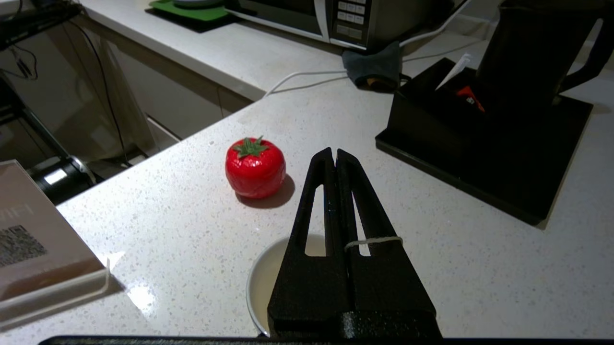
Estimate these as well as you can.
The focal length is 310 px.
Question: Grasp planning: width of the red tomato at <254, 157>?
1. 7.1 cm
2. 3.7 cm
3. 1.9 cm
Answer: 1.

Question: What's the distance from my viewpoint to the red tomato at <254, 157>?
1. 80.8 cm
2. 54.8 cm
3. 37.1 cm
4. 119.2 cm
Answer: 3.

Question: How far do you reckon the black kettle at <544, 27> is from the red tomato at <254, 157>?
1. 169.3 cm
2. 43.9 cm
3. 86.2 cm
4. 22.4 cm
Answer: 2.

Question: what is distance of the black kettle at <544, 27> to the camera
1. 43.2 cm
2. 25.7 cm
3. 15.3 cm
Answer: 1.

